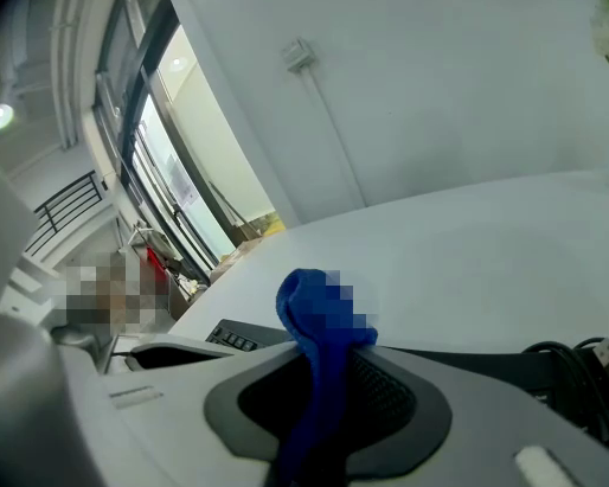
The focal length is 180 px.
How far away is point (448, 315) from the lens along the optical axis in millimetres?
119

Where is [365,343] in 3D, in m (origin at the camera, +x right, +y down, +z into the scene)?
(0.035, 0.059, 0.092)

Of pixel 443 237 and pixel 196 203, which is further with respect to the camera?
pixel 196 203

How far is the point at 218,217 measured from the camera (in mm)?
1484

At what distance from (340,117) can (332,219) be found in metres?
0.307

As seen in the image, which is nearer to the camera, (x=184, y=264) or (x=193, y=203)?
(x=193, y=203)

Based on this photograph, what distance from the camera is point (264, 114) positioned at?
557 millimetres

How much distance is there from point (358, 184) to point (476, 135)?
37.4 cm

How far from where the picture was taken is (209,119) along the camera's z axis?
1.058 m

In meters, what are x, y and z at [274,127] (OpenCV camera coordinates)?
(-0.114, -0.402, 0.570)

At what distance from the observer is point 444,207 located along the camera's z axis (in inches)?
10.39

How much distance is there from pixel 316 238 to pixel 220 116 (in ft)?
3.769

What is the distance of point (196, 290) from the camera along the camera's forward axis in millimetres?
2526

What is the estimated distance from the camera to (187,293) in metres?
2.390

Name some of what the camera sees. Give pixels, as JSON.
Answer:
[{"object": "coiled cable", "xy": [576, 371]}]

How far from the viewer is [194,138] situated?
47.85 inches

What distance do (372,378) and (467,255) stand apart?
188 mm

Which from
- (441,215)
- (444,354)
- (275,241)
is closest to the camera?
(444,354)
